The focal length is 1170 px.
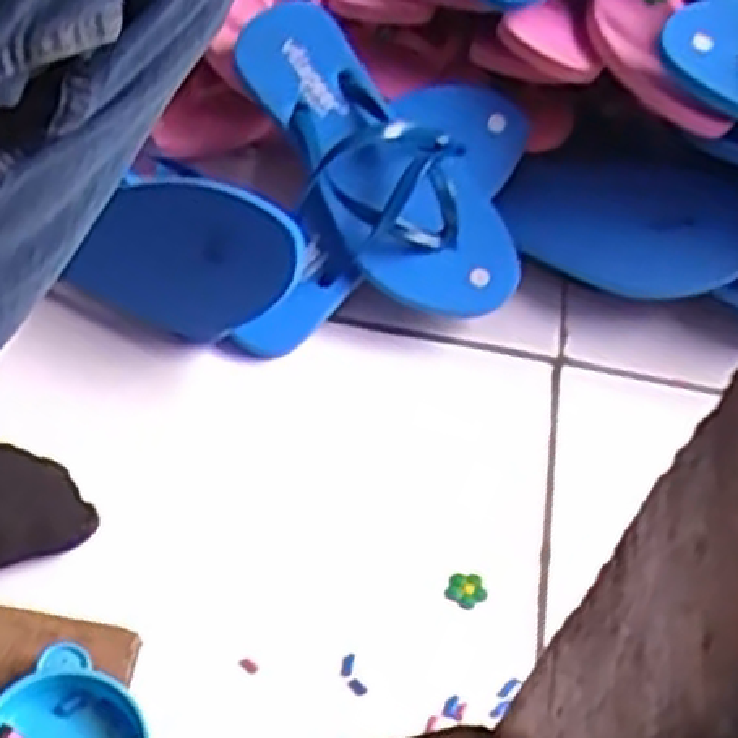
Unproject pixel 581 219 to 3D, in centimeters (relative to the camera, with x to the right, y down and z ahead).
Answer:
(14.5, -10.1, 82.9)

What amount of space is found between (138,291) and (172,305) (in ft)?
0.081

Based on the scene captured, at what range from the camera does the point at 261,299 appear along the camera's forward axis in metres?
0.696

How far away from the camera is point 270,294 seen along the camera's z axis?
2.268ft

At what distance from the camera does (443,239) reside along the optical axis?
0.747 meters

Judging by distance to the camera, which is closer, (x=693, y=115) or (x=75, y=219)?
(x=75, y=219)

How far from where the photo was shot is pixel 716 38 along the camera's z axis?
0.749m

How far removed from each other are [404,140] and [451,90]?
3.32 inches

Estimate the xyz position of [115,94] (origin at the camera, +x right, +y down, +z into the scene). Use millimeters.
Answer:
(-94, -100, 433)

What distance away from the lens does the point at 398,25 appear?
2.658ft

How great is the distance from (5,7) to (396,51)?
47.0 cm

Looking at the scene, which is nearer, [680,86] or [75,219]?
[75,219]

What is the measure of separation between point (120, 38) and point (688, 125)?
1.489 feet

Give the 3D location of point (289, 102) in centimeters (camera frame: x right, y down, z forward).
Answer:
(-5.2, -16.8, 75.6)

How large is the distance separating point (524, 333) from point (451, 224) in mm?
93

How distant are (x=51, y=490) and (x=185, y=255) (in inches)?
6.51

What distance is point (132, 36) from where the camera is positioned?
0.416 meters

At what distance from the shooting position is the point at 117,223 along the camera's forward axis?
71.5cm

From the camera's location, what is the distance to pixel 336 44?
2.530 feet

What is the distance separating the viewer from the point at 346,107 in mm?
762

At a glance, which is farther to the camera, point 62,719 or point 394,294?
point 394,294
